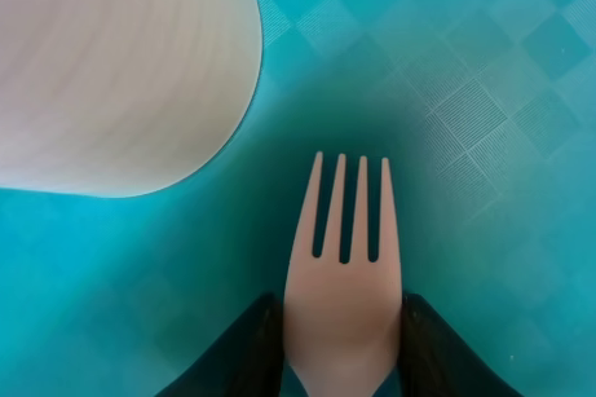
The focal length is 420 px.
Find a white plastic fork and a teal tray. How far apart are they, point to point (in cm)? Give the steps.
White plastic fork: pixel (344, 298), depth: about 8.6 cm
Teal tray: pixel (462, 42), depth: about 9.9 cm
Offset in the image plane: about 6.3 cm
Depth offset = 9.9 - 8.6 = 1.3 cm
Total distance = sqrt(offset in the image plane^2 + depth offset^2) = sqrt(6.3^2 + 1.3^2) = 6.4 cm
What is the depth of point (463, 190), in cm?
9.9
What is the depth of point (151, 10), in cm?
6.3
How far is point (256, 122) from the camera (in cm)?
10.3
